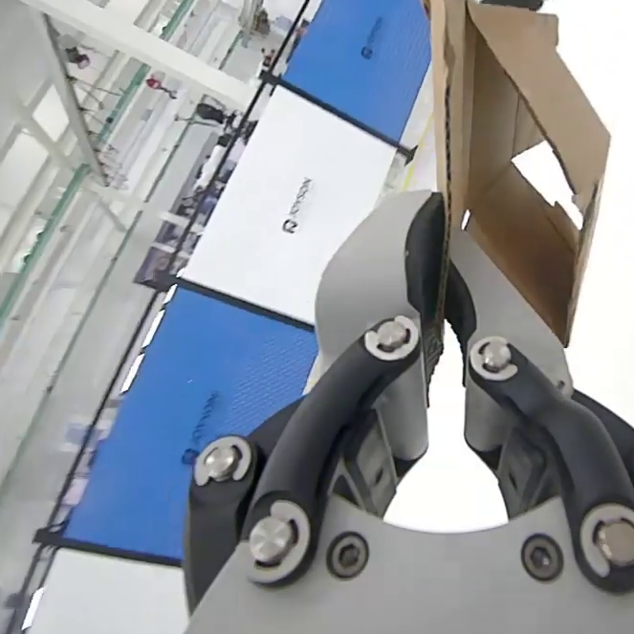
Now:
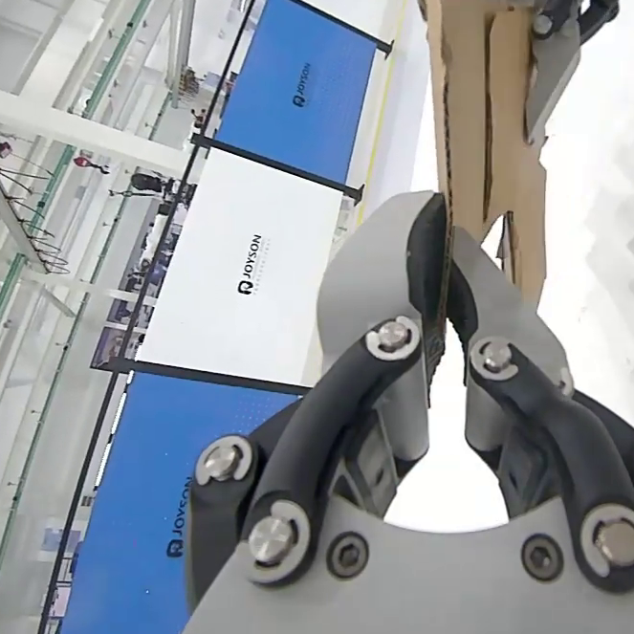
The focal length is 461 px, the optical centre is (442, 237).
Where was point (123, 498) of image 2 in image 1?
[148, 406]
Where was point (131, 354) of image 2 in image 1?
[174, 274]
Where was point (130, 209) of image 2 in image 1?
[191, 137]
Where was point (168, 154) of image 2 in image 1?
[236, 86]
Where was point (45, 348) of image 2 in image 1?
[95, 257]
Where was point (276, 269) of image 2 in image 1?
[322, 213]
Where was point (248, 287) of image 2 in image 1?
[292, 226]
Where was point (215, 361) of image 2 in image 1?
[251, 293]
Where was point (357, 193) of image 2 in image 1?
[409, 153]
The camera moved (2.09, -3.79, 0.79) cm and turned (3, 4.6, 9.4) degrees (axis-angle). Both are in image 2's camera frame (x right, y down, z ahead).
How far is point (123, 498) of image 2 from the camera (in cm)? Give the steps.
Match in image 1: (148, 406)
Lens distortion: too large to triangulate
Depth by eye ≈ 220.1 cm
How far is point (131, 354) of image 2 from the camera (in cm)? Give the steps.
Match in image 1: (174, 274)
Lens distortion: too large to triangulate
Depth by eye ≈ 243.7 cm
